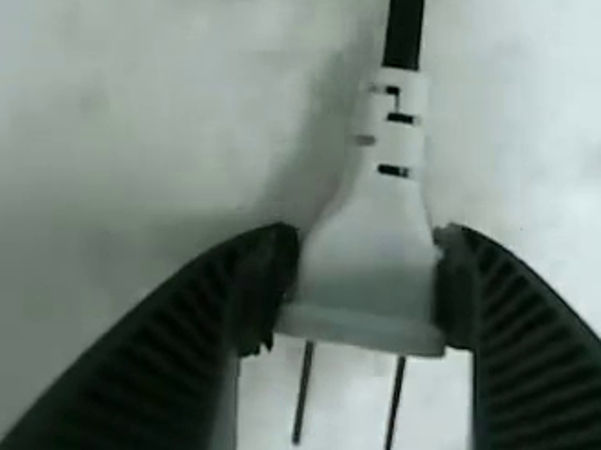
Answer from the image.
Would you say the spot at pixel 532,32 sits under 7 cm away from the camera? Return a boolean.
false
What depth does the camera see the white two-prong plug at 374,277 at?
11.7 cm.
In this picture, how far from the camera is the spot at pixel 46,187?
12.9 cm, roughly.
How much distance separates the camera from the spot at pixel 336,72?
Somewhere near 12.6 cm.
Estimate depth: the spot at pixel 10,172.
Close to 12.9 cm.
What's the range from the camera to the spot at pixel 330,255?
About 11.7 cm.
Tell me the distance from the viewpoint to the spot at pixel 365,238.
Somewhere near 11.7 cm.
